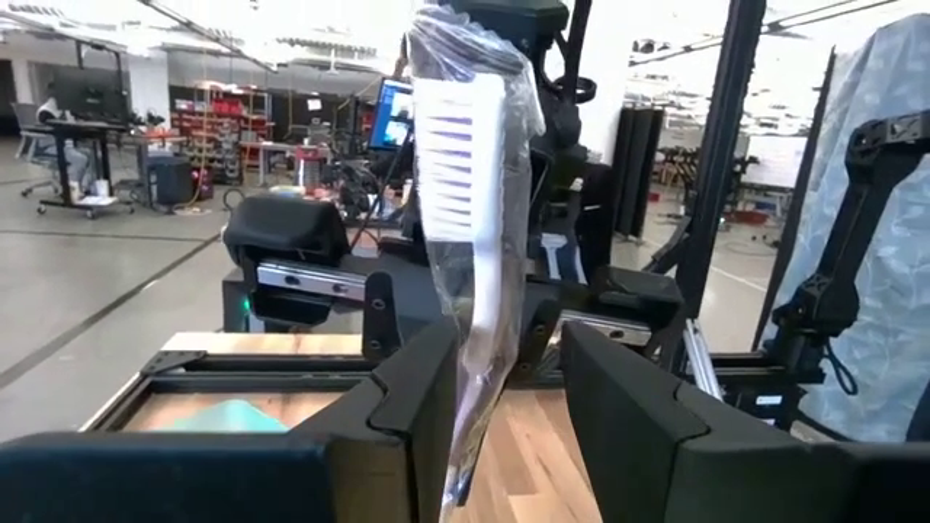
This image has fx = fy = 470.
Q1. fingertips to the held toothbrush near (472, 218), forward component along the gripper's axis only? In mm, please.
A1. ~24 millimeters

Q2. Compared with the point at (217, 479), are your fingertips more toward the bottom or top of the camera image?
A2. top

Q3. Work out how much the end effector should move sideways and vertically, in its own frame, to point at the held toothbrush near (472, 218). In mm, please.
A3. left 9 millimeters, up 25 millimeters

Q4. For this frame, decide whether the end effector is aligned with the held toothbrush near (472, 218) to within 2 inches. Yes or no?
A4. yes

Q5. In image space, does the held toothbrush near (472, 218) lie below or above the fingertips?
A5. above

